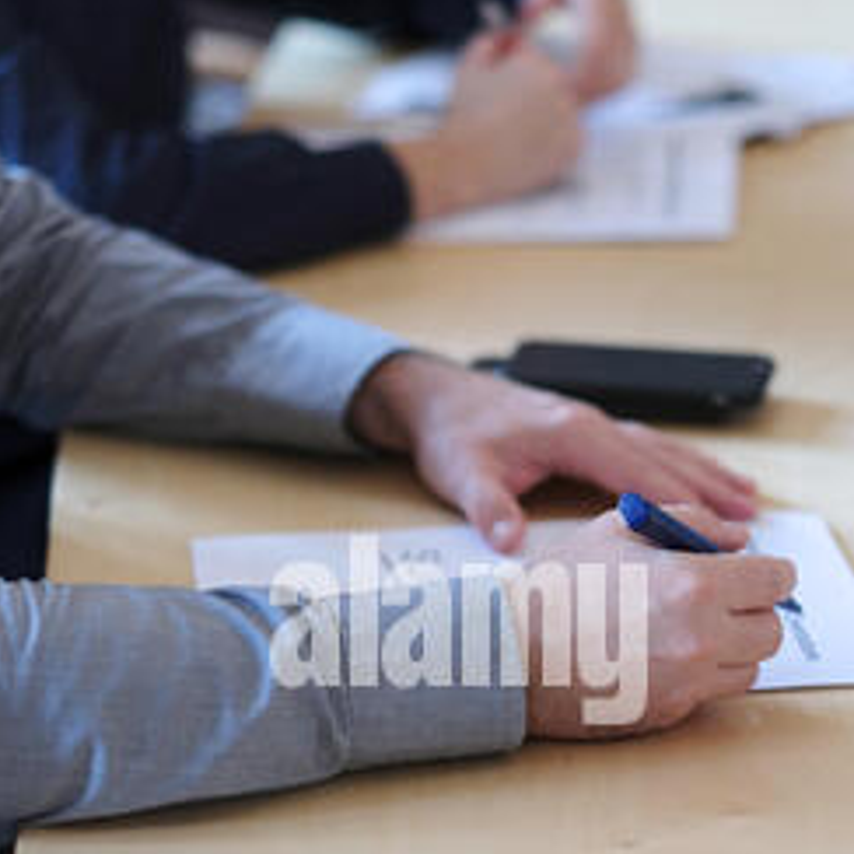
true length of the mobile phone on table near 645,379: 0.13 metres
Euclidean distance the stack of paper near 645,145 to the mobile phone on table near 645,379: 0.41 metres
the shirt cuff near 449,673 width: 0.08 metres
